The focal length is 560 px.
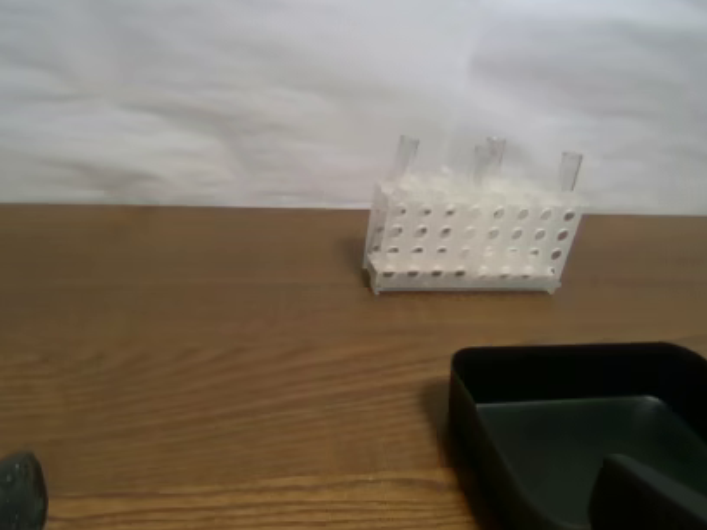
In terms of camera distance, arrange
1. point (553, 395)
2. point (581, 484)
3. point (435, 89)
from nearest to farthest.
point (581, 484)
point (553, 395)
point (435, 89)

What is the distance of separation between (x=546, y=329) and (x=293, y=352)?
0.219m

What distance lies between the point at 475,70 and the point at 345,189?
0.188 m

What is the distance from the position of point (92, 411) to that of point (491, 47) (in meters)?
0.518

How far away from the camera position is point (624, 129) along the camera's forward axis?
68.9cm

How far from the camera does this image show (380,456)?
13.04 inches

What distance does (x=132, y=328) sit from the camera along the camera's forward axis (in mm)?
408

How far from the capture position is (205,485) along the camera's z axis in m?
0.294

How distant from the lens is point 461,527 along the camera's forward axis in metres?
0.296

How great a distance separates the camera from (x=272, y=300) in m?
0.467

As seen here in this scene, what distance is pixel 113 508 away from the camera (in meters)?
0.274

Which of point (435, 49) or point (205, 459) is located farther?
point (435, 49)

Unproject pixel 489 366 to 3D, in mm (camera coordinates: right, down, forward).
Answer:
(87, 65, 366)

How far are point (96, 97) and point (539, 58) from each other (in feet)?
1.522

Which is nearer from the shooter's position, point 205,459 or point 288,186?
point 205,459

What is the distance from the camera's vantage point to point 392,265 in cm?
49.2

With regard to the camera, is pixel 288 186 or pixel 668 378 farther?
pixel 288 186

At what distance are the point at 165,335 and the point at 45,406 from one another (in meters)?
0.099

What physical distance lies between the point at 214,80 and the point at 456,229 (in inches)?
11.17

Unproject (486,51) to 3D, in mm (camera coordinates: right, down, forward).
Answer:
(138, -225, 606)

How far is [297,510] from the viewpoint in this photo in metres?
0.289

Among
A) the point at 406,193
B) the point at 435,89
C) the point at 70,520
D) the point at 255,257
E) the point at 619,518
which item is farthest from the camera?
the point at 435,89

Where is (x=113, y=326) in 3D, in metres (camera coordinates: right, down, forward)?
(-0.180, 0.046, 0.407)
